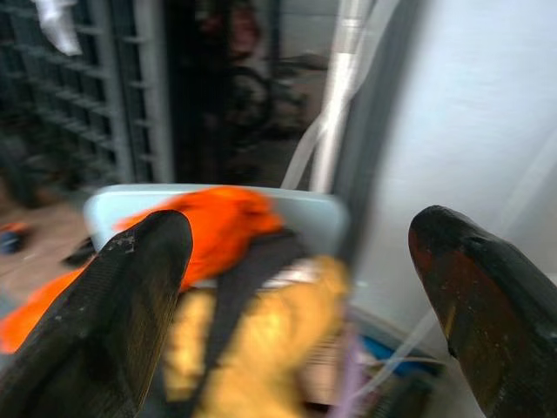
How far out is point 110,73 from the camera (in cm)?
100.7

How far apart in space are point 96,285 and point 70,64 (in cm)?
121.7

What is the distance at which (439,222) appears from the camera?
90 millimetres

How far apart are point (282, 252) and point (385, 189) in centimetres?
47.1

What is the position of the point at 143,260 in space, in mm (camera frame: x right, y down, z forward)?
(-28, 11, 72)

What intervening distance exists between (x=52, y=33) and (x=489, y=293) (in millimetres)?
1276

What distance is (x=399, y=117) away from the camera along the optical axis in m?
0.711

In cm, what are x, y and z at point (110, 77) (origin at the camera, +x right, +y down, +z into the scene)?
(-48.8, -37.8, 101.3)

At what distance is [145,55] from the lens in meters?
0.965

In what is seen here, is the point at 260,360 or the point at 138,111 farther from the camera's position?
the point at 138,111

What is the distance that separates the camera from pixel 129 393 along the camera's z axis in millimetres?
67

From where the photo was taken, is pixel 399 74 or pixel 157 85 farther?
pixel 157 85

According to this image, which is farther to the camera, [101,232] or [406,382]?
[406,382]

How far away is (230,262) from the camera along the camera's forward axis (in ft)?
1.324

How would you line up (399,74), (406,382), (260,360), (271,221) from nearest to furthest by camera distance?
(260,360)
(271,221)
(399,74)
(406,382)

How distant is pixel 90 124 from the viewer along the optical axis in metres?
1.140

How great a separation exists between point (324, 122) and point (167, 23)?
55.5 centimetres

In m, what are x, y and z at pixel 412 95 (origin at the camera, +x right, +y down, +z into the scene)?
(0.257, -0.218, 0.673)

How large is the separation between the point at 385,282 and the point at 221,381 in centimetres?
64.0

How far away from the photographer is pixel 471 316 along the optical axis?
74 mm

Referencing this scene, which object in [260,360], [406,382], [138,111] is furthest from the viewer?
[138,111]

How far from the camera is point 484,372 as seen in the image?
0.071 meters

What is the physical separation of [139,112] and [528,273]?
3.701 feet
